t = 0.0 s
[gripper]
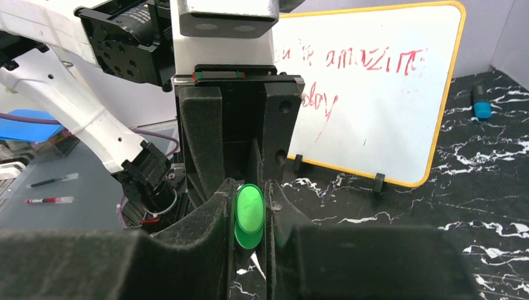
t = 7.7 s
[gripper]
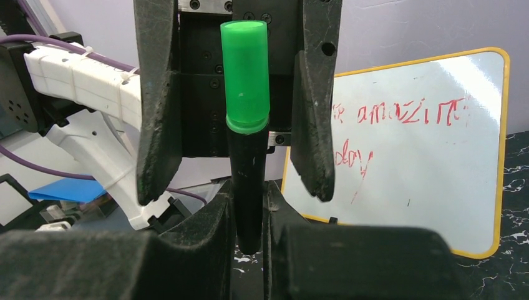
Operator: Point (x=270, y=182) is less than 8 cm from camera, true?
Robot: No.
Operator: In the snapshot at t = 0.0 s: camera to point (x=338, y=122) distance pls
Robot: 48.4 cm.
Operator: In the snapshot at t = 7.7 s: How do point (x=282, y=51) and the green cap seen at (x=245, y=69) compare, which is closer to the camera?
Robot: The green cap seen at (x=245, y=69).
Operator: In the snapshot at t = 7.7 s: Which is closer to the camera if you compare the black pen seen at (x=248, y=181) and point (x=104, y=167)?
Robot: The black pen seen at (x=248, y=181).
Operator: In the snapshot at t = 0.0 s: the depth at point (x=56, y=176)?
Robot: 70.3 cm.
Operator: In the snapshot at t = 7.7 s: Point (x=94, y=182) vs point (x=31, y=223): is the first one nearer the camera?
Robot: Yes.
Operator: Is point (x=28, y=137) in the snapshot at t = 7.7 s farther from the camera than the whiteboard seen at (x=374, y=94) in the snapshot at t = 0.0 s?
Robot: Yes.
